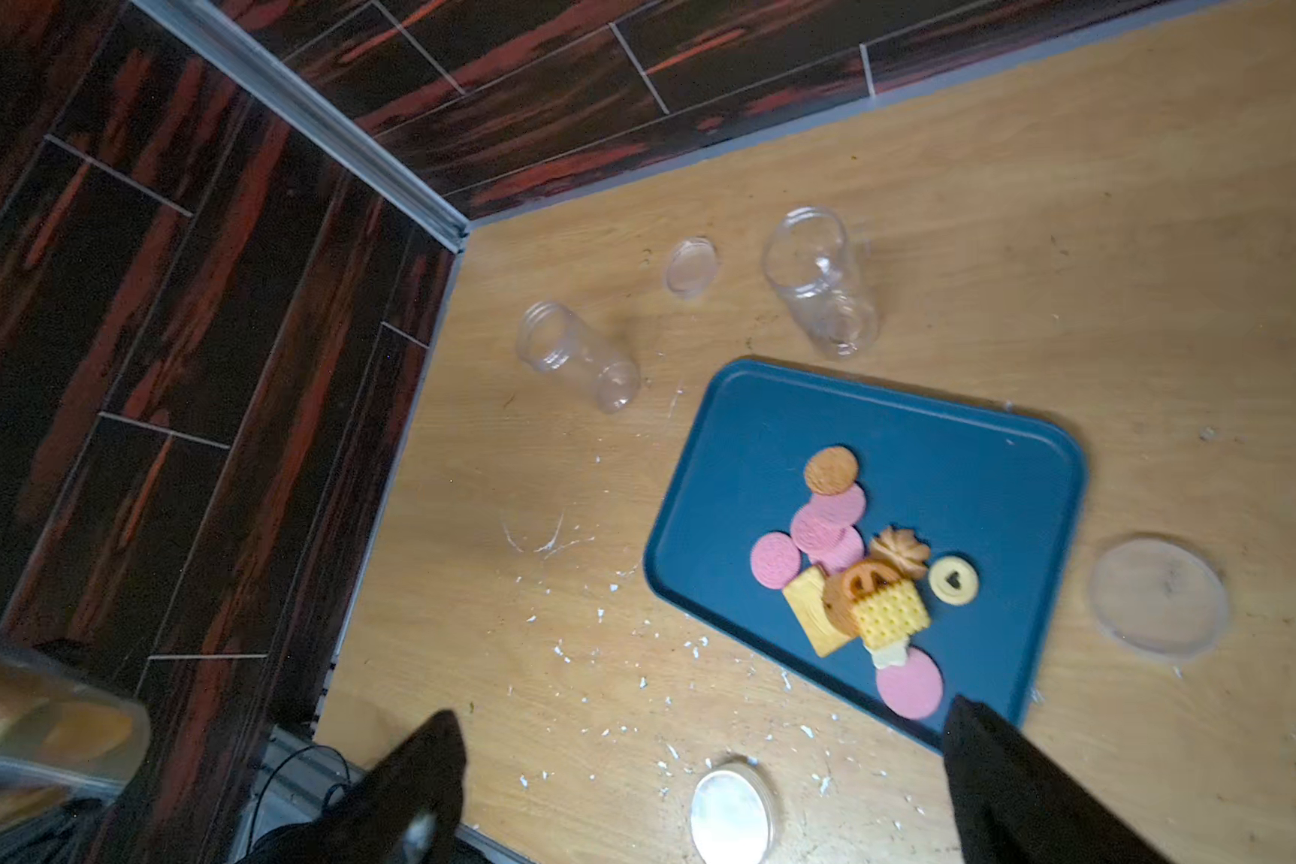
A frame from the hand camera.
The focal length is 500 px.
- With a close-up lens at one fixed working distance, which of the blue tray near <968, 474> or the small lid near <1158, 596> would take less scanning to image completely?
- the small lid
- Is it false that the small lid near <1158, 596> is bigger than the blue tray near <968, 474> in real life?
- yes
